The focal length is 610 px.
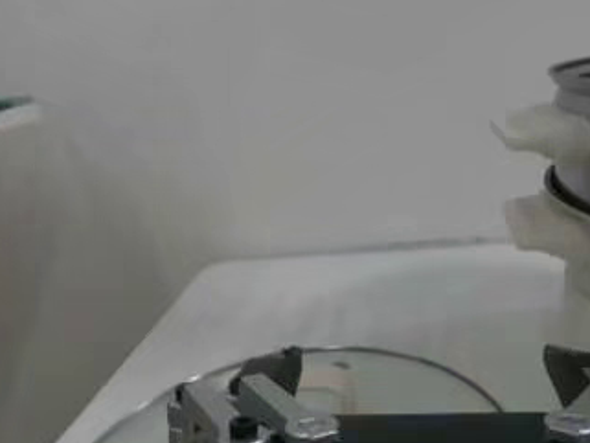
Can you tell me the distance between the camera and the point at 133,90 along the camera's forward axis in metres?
0.717

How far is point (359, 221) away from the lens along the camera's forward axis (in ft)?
2.350

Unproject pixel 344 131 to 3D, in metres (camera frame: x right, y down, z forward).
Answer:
(0.058, -0.102, 0.686)

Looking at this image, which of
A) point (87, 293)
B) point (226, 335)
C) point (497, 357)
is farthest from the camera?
point (87, 293)

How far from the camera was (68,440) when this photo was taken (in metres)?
0.456

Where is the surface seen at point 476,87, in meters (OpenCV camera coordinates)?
(0.201, -0.148, 0.642)

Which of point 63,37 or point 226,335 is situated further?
point 63,37

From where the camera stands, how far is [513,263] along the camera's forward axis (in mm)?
624

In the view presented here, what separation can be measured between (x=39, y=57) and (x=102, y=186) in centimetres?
15.7

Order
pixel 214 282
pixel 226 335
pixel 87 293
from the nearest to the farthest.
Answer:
pixel 226 335 → pixel 214 282 → pixel 87 293

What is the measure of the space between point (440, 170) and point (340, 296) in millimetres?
193

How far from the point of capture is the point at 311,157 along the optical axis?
702 millimetres

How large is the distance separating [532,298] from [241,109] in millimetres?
379

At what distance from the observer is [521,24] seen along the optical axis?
0.613 m

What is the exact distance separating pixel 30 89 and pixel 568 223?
63.3cm

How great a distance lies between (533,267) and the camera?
606 millimetres

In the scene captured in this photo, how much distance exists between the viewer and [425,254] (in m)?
0.681

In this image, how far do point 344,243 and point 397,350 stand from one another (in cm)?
24.8

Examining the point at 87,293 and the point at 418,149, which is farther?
the point at 87,293

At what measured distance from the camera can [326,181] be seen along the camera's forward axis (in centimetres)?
70.9

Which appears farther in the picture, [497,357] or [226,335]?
[226,335]

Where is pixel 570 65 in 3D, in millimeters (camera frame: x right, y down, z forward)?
(191, -109, 394)

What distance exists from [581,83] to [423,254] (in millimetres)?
403
